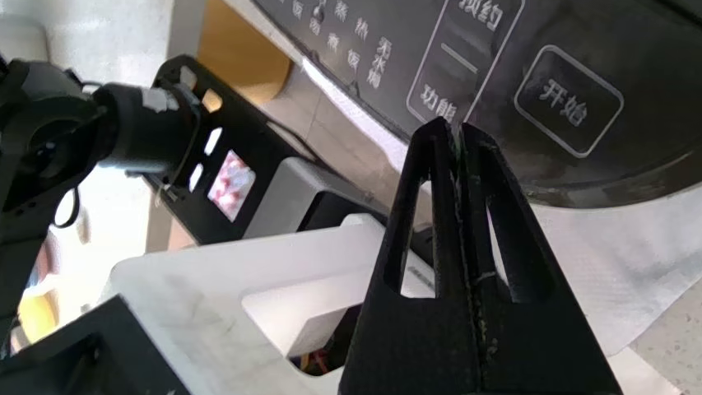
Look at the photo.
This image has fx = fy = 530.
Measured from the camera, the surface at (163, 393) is 22.5 cm away.
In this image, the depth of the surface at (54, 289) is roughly 118.6 cm.
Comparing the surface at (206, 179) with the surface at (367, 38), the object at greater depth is the surface at (206, 179).
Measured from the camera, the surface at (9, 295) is 53.9 cm away.
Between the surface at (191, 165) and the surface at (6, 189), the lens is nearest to the surface at (6, 189).
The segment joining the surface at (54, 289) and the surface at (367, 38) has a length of 122.5 cm.
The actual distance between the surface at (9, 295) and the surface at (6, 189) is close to 12.6 cm.
